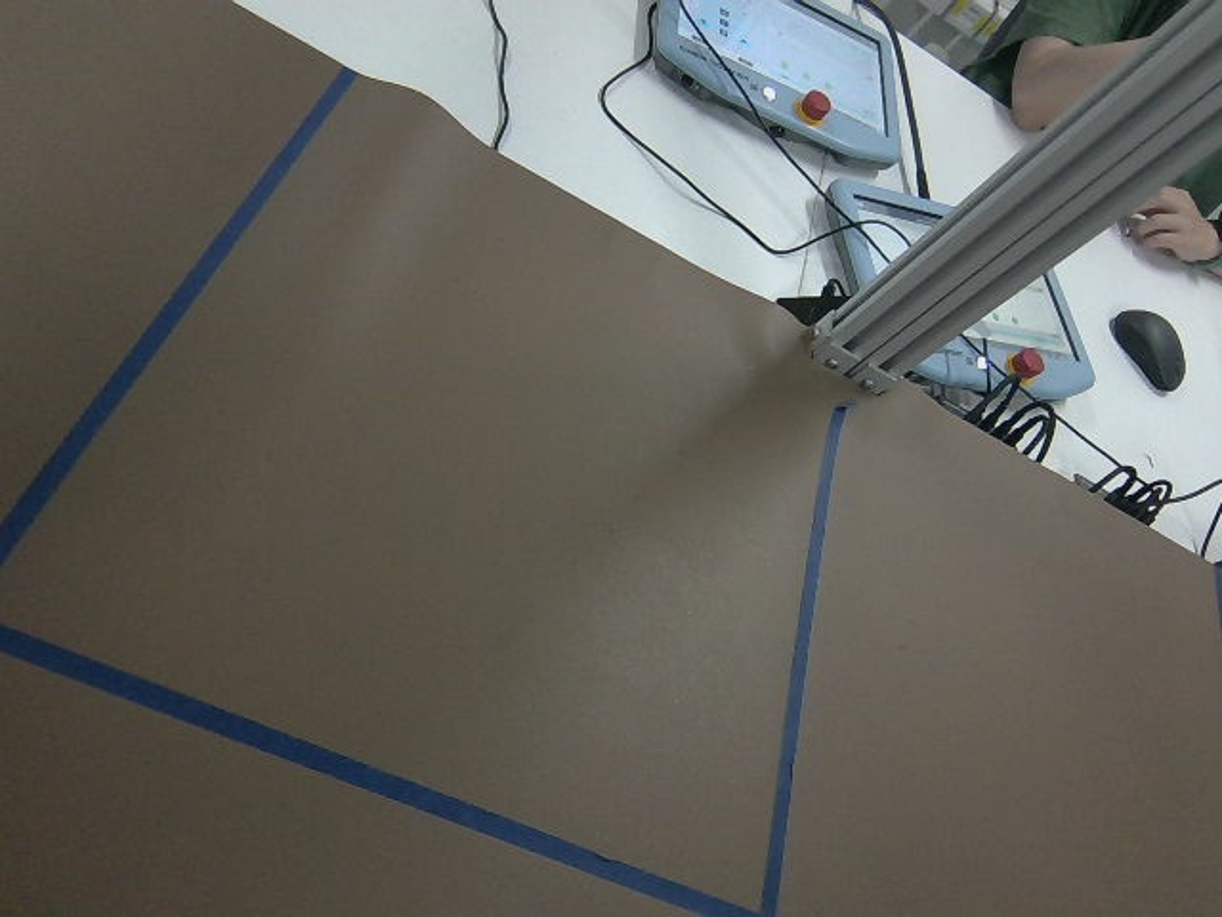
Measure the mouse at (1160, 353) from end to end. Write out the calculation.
True size ≈ 10.2 cm
Edges: (1125, 311), (1181, 379)
Size in the image = √((1181 − 1125)² + (379 − 311)²) = 88 px
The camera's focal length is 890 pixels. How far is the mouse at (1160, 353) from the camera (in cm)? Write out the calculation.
Distance = focal length × true size ÷ size in the image = 890 × 10.2 ÷ 88 = 103.2 cm
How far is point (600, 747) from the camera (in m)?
0.454
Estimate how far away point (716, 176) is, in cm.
86.0
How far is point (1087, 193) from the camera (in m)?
0.487
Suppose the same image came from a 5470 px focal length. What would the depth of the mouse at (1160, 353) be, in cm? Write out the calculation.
Distance = focal length × true size ÷ size in the image = 5470 × 10.2 ÷ 88 = 634.0 cm
